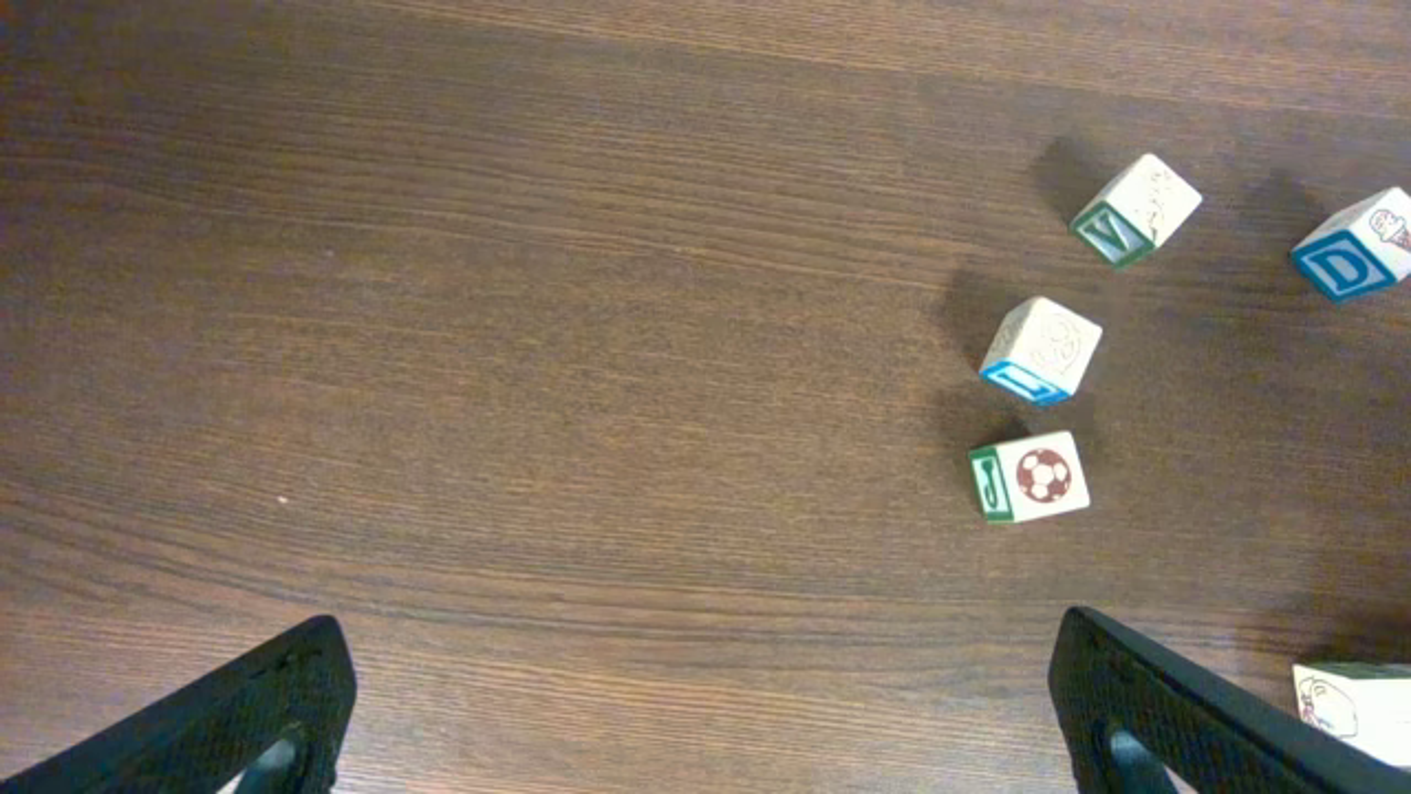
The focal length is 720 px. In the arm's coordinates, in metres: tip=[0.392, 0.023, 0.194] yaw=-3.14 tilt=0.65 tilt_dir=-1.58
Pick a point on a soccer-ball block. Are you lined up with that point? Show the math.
Soccer-ball block: pixel (1030, 484)
Going straight down, the gripper lands at: (699, 577)
Error right in the image ≈ 0.126 m
Error up in the image ≈ 0.037 m
Image right, in the arm's axes = (cos(yaw), sin(yaw)) = (cos(-3.14), sin(-3.14)) = (-1.000, -0.002)
Image up, in the arm's axes = (-sin(yaw), cos(yaw)) = (0.002, -1.000)
Move = error right × image right + error up × image up = 0.126 × (-1.000, -0.002) + 0.037 × (0.002, -1.000) = (-0.126, -0.037) m
Goal = tip + move = (0.392, 0.023) + (-0.126, -0.037) = (0.266, -0.014) m
Distance to move = √((-0.126)² + (-0.037)²) = 0.131 m
Lined up (within 0.02 m)? 0.131 ≥ 0.02, so no
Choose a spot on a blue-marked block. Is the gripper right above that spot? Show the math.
Blue-marked block: pixel (1334, 261)
Going straight down, the gripper lands at: (699, 577)
Error right in the image ≈ 0.273 m
Error up in the image ≈ 0.135 m
Image right, in the arm's axes = (cos(yaw), sin(yaw)) = (cos(-3.14), sin(-3.14)) = (-1.000, -0.002)
Image up, in the arm's axes = (-sin(yaw), cos(yaw)) = (0.002, -1.000)
Move = error right × image right + error up × image up = 0.273 × (-1.000, -0.002) + 0.135 × (0.002, -1.000) = (-0.273, -0.136) m
Goal = tip + move = (0.392, 0.023) + (-0.273, -0.136) = (0.119, -0.113) m
Distance to move = √((-0.273)² + (-0.136)²) = 0.305 m
Lined up (within 0.02 m)? 0.305 ≥ 0.02, so no
